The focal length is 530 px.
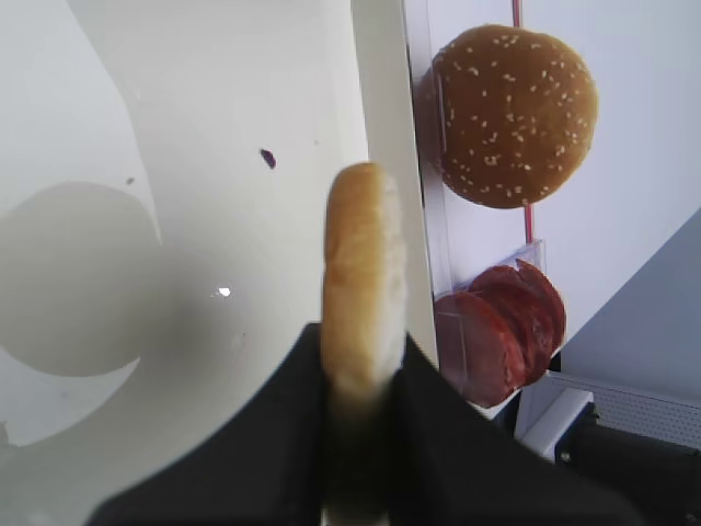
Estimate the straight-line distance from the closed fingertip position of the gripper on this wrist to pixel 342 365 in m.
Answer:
0.03

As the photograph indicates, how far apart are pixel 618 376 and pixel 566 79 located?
6.413 ft

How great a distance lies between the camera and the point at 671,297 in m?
1.69

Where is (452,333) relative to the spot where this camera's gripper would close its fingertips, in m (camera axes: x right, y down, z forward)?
(0.054, 0.024, 0.170)

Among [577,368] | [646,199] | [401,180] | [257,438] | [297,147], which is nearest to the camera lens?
[257,438]

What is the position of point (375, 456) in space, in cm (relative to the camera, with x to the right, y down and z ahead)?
(0.4, 4.0, 9.8)

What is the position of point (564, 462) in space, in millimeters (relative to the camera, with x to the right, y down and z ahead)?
(167, 177, 424)

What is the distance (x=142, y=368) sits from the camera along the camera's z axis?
0.610 ft

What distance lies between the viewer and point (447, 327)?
0.950ft

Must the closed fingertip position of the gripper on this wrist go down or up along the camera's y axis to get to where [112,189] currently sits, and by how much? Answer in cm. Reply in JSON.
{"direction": "up", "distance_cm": 4.4}

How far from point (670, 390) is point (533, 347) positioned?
184.6cm

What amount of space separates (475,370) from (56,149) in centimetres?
22.3

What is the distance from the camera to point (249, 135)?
21.6 centimetres

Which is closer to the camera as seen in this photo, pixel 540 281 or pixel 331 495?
pixel 331 495

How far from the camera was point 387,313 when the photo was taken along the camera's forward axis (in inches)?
3.77

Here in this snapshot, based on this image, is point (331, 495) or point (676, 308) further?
point (676, 308)

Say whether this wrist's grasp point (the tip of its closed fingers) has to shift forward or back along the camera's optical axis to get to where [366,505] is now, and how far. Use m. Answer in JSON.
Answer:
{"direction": "back", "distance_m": 0.021}

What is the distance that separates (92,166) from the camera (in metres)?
0.17

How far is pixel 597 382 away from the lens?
6.425 ft

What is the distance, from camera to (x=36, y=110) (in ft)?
0.52

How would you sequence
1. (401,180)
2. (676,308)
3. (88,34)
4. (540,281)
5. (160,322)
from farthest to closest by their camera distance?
(676,308) → (540,281) → (401,180) → (160,322) → (88,34)

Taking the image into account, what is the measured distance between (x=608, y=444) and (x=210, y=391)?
0.34 m

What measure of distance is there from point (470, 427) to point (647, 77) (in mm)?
712

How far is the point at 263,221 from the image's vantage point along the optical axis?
0.22 metres

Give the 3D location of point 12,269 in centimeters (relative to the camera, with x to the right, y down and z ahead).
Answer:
(-9.7, 0.9, 15.5)

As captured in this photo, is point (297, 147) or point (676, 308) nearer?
point (297, 147)

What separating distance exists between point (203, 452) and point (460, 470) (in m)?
0.03
